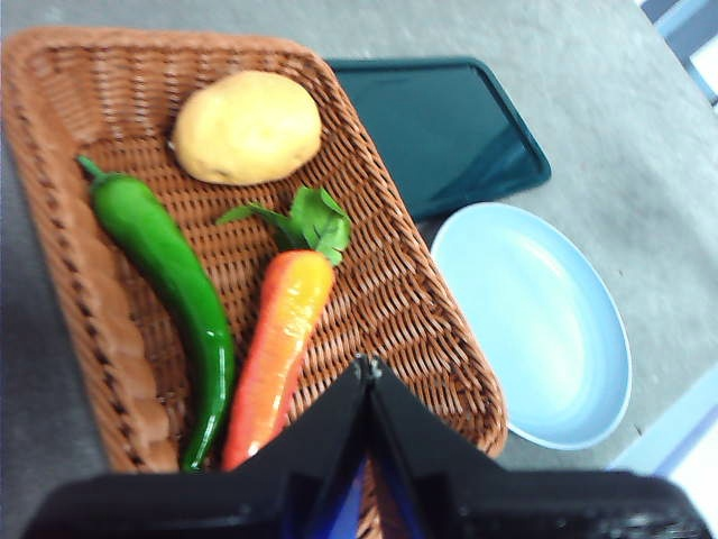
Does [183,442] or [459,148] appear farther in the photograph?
[459,148]

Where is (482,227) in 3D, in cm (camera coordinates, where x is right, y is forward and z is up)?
(10.1, 44.4, 3.7)

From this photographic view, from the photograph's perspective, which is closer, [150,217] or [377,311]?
[150,217]

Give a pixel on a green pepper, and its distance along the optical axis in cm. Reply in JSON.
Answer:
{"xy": [174, 282], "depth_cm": 25.9}

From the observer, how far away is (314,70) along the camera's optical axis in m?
0.35

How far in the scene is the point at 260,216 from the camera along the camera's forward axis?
0.32 metres

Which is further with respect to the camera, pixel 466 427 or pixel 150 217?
pixel 466 427

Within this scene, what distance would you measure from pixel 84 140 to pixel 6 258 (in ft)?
0.27

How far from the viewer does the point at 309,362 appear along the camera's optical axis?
11.97 inches

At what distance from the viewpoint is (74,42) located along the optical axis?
26.9cm

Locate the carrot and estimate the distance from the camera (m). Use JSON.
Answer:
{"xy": [282, 343], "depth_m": 0.266}

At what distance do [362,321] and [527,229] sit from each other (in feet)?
0.70

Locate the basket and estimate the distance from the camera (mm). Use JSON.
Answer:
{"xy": [415, 304], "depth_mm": 315}

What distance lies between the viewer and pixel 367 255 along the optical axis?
1.089 ft

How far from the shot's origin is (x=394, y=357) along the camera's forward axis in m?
0.32

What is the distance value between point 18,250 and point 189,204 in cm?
9.2

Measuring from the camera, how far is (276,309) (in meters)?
0.27

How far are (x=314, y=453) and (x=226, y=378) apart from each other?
0.18 metres

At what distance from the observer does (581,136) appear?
610 millimetres

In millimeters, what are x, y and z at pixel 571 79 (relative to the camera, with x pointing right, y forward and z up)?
(264, 664, 248)
